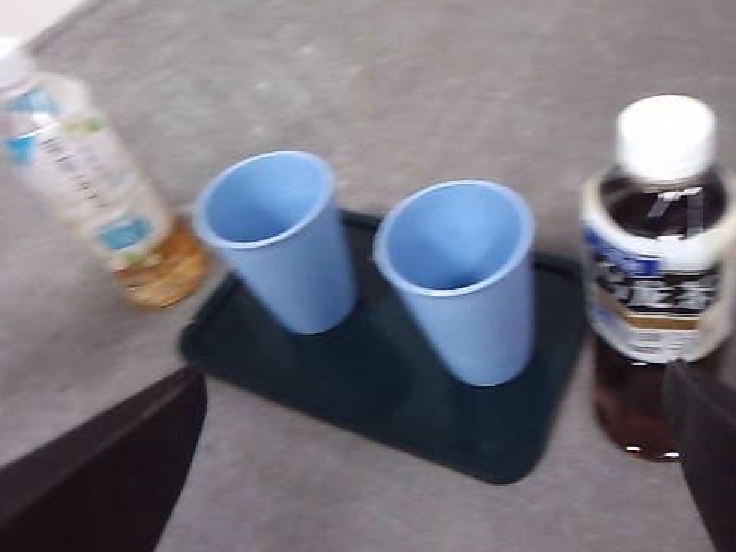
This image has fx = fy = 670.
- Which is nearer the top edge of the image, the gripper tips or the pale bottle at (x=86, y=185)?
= the pale bottle at (x=86, y=185)
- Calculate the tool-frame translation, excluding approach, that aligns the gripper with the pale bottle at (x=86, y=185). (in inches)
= left by 8.6; down by 2.4
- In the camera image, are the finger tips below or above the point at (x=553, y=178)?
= below
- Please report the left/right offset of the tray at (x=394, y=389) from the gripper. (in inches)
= left by 1.0
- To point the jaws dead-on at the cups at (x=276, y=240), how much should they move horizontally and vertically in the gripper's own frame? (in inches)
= left by 3.5; down by 3.0
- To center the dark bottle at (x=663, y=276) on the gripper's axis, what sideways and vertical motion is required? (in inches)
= right by 3.4; down by 1.6
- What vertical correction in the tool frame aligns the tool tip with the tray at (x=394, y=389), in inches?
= down by 7.1
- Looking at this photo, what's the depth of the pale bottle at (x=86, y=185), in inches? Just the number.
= 16.7
